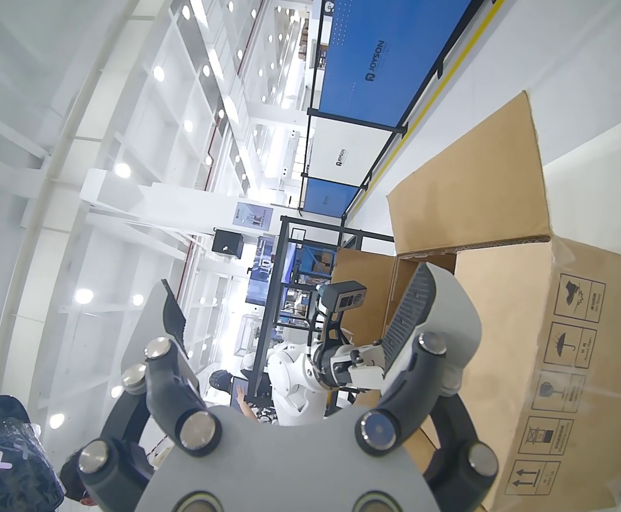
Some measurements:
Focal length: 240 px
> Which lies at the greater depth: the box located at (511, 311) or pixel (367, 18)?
pixel (367, 18)
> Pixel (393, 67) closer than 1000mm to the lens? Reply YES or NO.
NO
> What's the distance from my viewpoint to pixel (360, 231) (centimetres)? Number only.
110.4
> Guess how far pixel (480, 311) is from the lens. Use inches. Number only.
9.7
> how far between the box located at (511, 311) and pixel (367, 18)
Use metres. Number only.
2.542
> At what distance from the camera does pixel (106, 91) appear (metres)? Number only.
2.802
